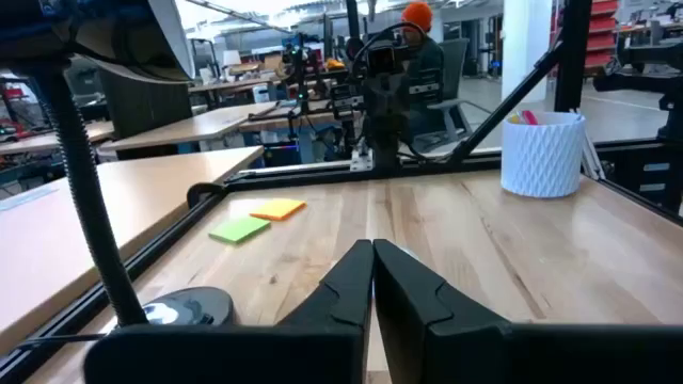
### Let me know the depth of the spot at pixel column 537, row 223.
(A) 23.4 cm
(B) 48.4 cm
(B)

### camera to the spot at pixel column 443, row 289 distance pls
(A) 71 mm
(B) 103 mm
(A)

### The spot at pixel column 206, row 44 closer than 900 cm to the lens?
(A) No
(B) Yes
(B)

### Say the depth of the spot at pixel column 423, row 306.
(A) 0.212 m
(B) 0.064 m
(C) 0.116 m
(B)

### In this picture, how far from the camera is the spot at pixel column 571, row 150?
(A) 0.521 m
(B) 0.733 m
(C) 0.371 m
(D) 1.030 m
(A)

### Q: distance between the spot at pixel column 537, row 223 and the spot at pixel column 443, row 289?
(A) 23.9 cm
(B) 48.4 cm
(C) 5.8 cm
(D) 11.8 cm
(B)

